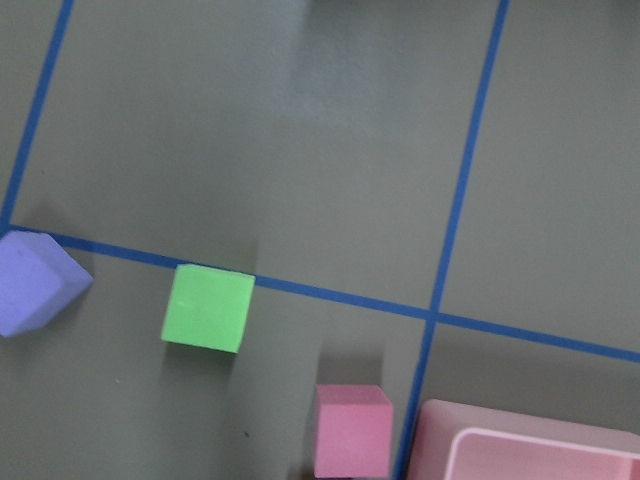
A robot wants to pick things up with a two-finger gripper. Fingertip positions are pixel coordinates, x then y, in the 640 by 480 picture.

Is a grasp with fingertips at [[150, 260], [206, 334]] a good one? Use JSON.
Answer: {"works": false, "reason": "finger_hits_object"}

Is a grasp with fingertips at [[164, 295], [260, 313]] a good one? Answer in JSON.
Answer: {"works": true}

